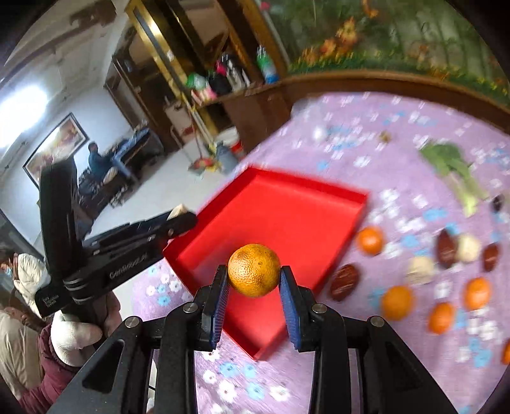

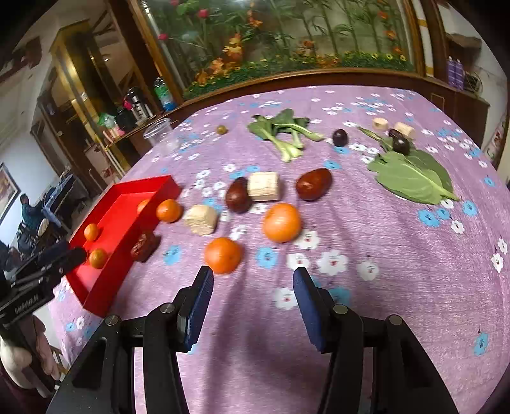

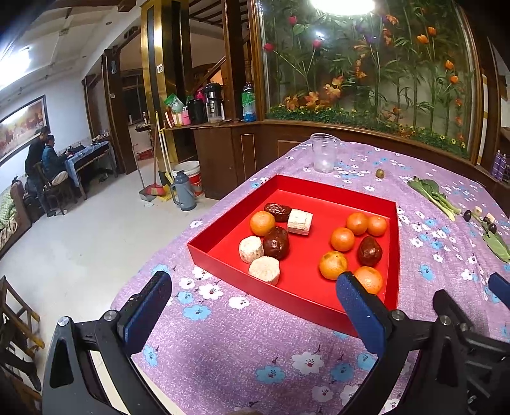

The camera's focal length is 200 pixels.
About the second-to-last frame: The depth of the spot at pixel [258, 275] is 6 in.
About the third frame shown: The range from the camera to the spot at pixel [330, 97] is 45 in.
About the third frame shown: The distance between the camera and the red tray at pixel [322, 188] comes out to 13 in.
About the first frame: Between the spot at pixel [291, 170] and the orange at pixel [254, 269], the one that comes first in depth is the orange at pixel [254, 269].
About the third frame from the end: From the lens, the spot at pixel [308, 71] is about 41 in away.
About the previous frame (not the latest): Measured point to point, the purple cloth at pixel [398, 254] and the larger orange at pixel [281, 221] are 4 in apart.
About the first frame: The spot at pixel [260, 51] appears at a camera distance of 40 in.
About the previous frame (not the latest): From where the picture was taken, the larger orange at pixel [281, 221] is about 6 in away.
